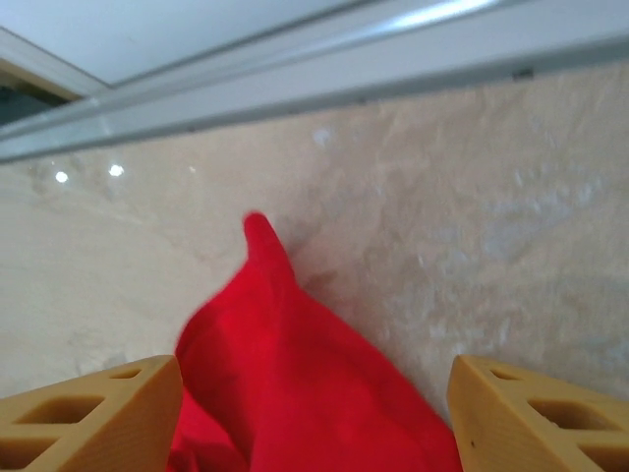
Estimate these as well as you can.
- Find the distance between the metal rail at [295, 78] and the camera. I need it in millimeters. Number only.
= 164
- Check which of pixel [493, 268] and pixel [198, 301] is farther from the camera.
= pixel [198, 301]
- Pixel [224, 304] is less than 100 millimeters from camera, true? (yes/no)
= No.
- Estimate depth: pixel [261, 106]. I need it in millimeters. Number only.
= 172
